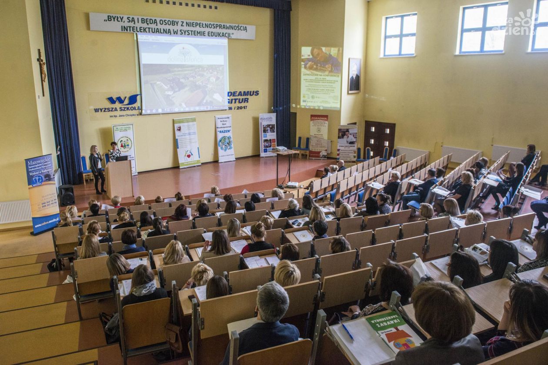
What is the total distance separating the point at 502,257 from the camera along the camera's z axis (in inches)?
135

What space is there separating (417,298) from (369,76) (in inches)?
520

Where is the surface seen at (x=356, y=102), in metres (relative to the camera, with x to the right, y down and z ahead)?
(2.96, -2.88, 14.38)

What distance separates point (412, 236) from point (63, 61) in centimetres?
963

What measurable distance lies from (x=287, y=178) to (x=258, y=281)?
8.18 m

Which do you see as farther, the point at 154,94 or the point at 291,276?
the point at 154,94

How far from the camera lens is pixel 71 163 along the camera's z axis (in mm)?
10859

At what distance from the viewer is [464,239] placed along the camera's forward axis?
5.06 meters

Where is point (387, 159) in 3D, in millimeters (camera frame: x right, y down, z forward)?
(3917, -789, 13852)

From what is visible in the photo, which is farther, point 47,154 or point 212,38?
point 212,38

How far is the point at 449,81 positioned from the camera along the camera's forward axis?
480 inches

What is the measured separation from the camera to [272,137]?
14.5 metres

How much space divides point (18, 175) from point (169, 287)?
584 centimetres

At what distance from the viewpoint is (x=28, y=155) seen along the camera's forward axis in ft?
26.4

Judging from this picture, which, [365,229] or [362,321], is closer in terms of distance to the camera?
[362,321]

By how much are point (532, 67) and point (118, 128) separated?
37.3 ft

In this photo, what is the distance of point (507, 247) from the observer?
3.46 metres

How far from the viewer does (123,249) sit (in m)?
4.89

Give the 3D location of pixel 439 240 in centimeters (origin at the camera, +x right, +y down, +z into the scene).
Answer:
(201, 70, 488)

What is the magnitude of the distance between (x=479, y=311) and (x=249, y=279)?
192 cm

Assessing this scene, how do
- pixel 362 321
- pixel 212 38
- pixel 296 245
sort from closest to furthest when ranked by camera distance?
pixel 362 321 < pixel 296 245 < pixel 212 38

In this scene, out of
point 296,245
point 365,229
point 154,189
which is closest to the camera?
point 296,245

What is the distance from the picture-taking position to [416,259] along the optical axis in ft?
11.4
